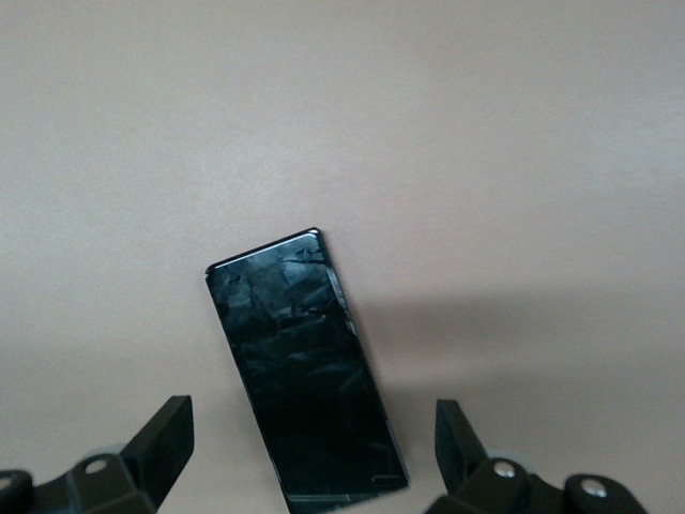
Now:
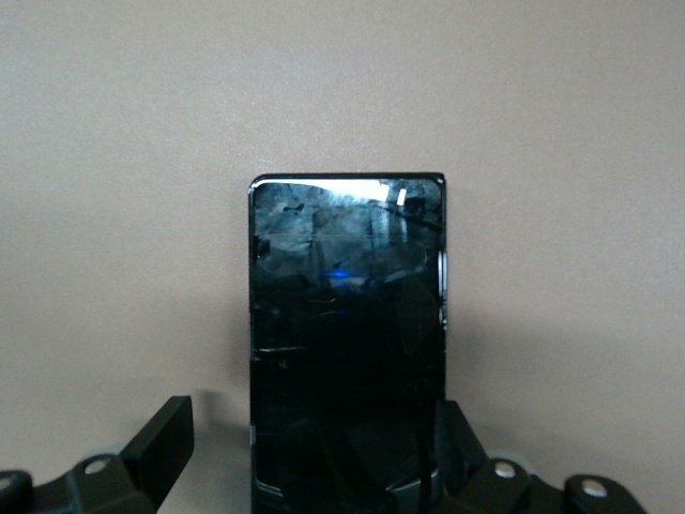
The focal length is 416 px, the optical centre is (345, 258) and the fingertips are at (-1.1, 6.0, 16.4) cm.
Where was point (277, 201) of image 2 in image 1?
[224, 279]
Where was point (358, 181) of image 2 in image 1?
[267, 250]
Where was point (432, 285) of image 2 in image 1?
[332, 297]
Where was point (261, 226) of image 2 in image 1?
[219, 297]
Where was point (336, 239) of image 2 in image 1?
[265, 289]
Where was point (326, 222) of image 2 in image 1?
[256, 281]
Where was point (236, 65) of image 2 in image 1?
[166, 182]
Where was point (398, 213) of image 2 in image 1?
[296, 260]
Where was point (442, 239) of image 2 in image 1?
[329, 267]
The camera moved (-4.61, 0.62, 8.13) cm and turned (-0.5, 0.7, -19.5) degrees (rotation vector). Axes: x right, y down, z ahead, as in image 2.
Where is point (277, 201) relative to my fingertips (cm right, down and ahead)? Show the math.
Match in image 1: (224, 279)
Lens distortion: small
Without the rotation = (224, 279) rotated by (0.5, -0.7, 19.5) degrees = (219, 233)
Disparity in x = 219 − 277 = -58 px
Pixels from centre = 219 − 345 = -126 px
Depth = (focal length × move right − pixels from centre × move ahead) ÷ disparity = (416 × (-4.61) − (-126) × 8.13) ÷ (-58) = (-1917.76 − (-1024.38)) ÷ (-58) = -893.38 ÷ (-58) = 15.4 cm
Right of the camera = (x − centre x) × depth ÷ focal length = (277 − 345) × 15.4 ÷ 416 = -2.5 cm
Down from the camera = (y − centre y) × depth ÷ focal length = (201 − 258) × 15.4 ÷ 416 = -2.1 cm
Offset = (right, down, depth) − fingertips = (-2.5, -2.1, 15.4) − (-1.1, 6.0, 16.4) = (-1.4, -8.1, -1.0) cm
Between the fingers? no
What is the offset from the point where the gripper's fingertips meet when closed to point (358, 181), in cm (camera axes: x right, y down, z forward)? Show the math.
Match in image 1: (267, 250)
Lens distortion: small
Without the rotation = (267, 250) rotated by (0.5, -0.7, 19.5) degrees = (270, 220)
Disparity in x = 270 − 358 = -88 px
Pixels from centre = 270 − 345 = -75 px
Depth = (focal length × move right − pixels from centre × move ahead) ÷ disparity = (416 × (-4.61) − (-75) × 8.13) ÷ (-88) = (-1917.76 − (-609.75)) ÷ (-88) = -1308.01 ÷ (-88) = 14.9 cm
Right of the camera = (x − centre x) × depth ÷ focal length = (358 − 345) × 14.9 ÷ 416 = 0.5 cm
Down from the camera = (y − centre y) × depth ÷ focal length = (181 − 258) × 14.9 ÷ 416 = -2.8 cm
Offset = (right, down, depth) − fingertips = (0.5, -2.8, 14.9) − (-1.1, 6.0, 16.4) = (1.6, -8.8, -1.5) cm
Between the fingers? no
